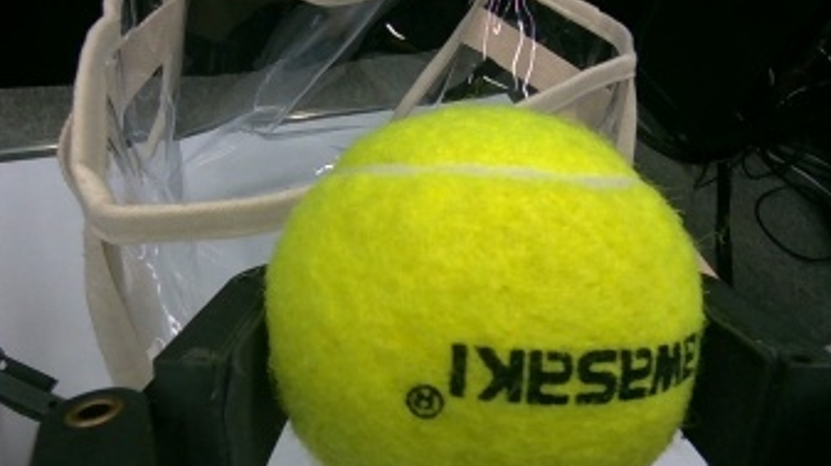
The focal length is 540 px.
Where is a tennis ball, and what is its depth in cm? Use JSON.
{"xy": [487, 284], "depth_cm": 6.0}
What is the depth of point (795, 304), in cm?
131.6
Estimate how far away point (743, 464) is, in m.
0.07
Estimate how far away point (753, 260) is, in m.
1.37
